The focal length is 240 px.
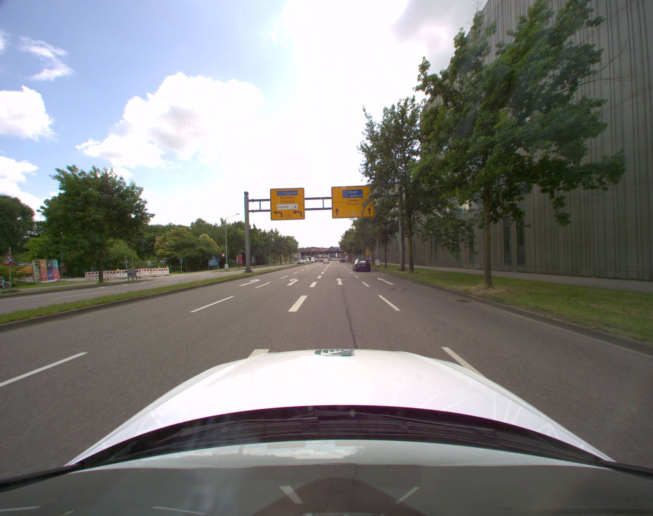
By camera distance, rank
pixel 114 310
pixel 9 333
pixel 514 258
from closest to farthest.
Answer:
pixel 9 333 < pixel 114 310 < pixel 514 258

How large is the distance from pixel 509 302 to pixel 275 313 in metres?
6.74

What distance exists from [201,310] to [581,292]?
12482 mm

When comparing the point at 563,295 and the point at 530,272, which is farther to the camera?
the point at 530,272

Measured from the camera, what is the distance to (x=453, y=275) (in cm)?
1652

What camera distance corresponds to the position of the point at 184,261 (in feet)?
152

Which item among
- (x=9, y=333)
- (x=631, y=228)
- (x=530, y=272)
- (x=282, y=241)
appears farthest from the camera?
(x=282, y=241)

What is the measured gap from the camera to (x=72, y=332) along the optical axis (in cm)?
521

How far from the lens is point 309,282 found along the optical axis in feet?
51.7

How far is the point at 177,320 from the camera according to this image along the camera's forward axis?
6.06m

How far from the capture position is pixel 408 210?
65.3 ft

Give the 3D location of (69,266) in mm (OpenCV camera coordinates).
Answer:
(-45530, 1662, 42598)

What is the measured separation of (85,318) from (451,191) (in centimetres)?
1300

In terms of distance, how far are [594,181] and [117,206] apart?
97.6 feet

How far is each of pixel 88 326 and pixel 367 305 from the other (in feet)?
23.6

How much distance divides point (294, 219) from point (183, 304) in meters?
15.7

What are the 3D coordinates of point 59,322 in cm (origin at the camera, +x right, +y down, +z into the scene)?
(-672, 161, 603)

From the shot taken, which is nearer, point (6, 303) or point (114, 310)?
point (114, 310)

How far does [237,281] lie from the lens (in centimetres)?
1650

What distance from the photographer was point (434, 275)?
55.9 feet

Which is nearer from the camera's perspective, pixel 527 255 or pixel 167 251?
pixel 527 255

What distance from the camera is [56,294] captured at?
1447 cm

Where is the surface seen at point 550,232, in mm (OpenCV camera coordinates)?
(13256, -1415, 14771)
